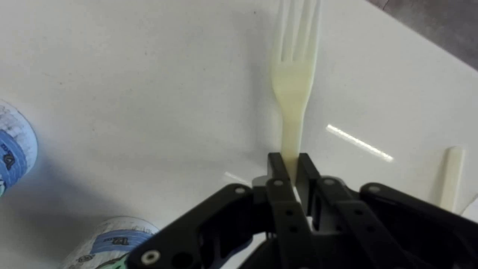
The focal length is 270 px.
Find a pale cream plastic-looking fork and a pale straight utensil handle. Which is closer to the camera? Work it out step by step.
Pale cream plastic-looking fork: pixel (293, 89), depth ~ 15.1 cm
Pale straight utensil handle: pixel (452, 177), depth ~ 18.9 cm
Compare the depths: 15.1 < 18.9
Closer: pale cream plastic-looking fork
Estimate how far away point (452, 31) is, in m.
0.892
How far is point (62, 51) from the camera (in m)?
0.160
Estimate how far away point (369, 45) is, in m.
0.161
